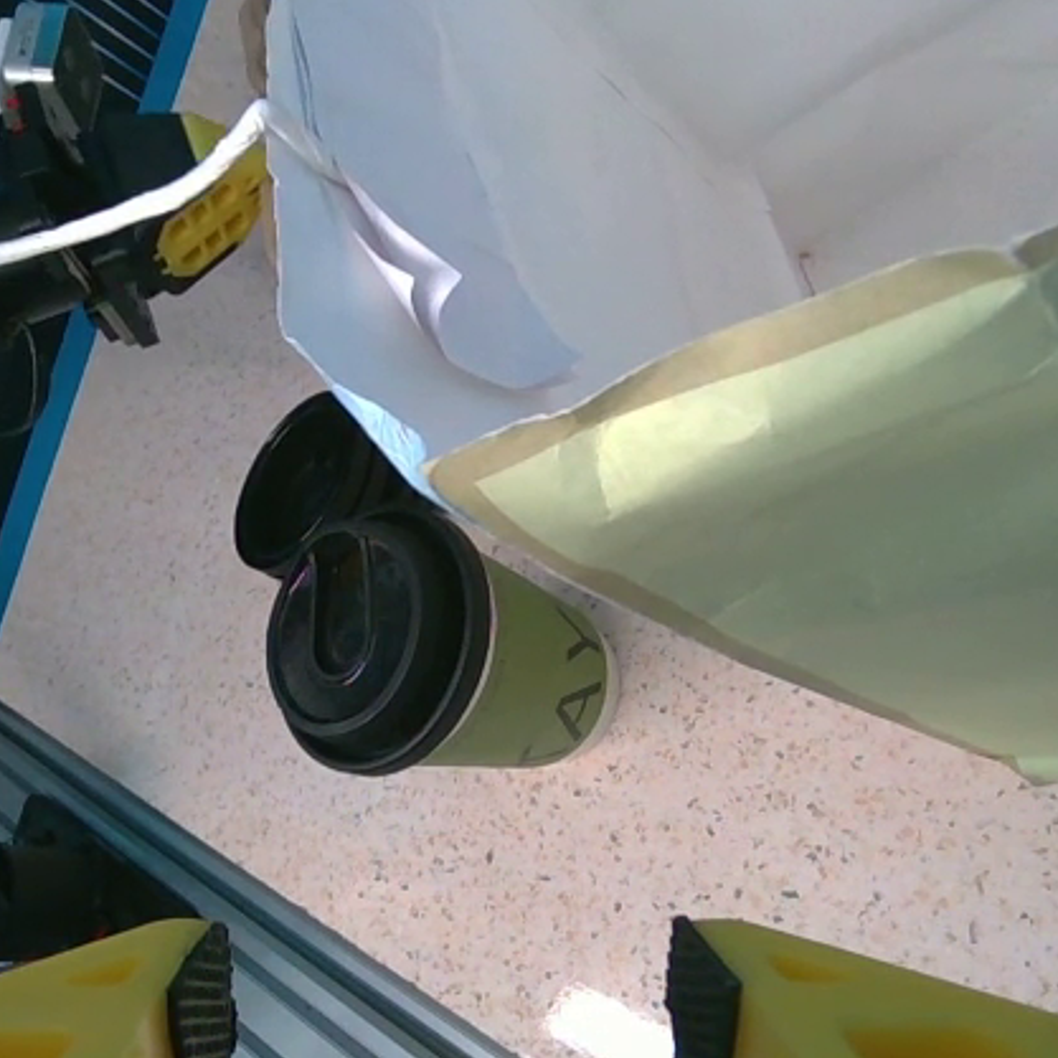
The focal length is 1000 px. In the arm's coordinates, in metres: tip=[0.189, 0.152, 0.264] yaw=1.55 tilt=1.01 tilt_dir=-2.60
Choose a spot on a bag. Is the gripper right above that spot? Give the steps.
Bag: pixel (803, 305)
Going straight down, the gripper lands at: (1034, 949)
Gap right in the image ~ 0.043 m, after correcting for the viewing angle (in raw pixels, the point is left of the landing spot)
Gap up in the image ~ 0.048 m
Image right, in the arm's axes = (cos(yaw), sin(yaw)) = (cos(1.55), sin(1.55)) = (0.021, 1.000)
Image up, in the arm's axes = (-sin(yaw), cos(yaw)) = (-1.000, 0.021)
Move = gap right * image right + gap up * image up = 0.043 * (0.021, 1.000) + 0.048 * (-1.000, 0.021) = (-0.047, 0.044) m
Target = tip + move = (0.189, 0.152) + (-0.047, 0.044) = (0.142, 0.196) m
Distance to move = sqrt((-0.047)**2 + 0.044**2) = 0.064 m
Lined up (within 0.02 m)? 0.064 >= 0.02, so no
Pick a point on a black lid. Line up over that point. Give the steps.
Black lid: pixel (381, 617)
Going straight down, the gripper lands at: (1034, 949)
Gap right in the image ~ -0.138 m
Gap up in the image ~ 0.098 m
Image right, in the arm's axes = (cos(yaw), sin(yaw)) = (cos(1.55), sin(1.55)) = (0.021, 1.000)
Image up, in the arm's axes = (-sin(yaw), cos(yaw)) = (-1.000, 0.021)
Move = gap right * image right + gap up * image up = -0.138 * (0.021, 1.000) + 0.098 * (-1.000, 0.021) = (-0.101, -0.136) m
Target = tip + move = (0.189, 0.152) + (-0.101, -0.136) = (0.088, 0.016) m
Distance to move = sqrt((-0.101)**2 + (-0.136)**2) = 0.169 m
Lined up before moving (within 0.02 m)? 0.169 >= 0.02, so no
